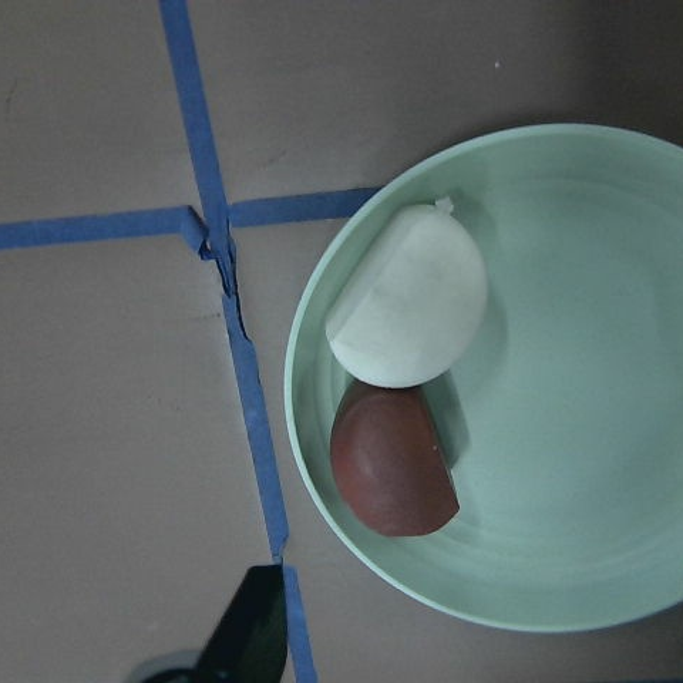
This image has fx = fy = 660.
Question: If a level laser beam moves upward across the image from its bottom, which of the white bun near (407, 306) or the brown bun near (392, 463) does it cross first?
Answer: The brown bun

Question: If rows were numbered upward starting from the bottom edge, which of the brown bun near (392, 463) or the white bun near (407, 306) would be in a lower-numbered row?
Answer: The brown bun

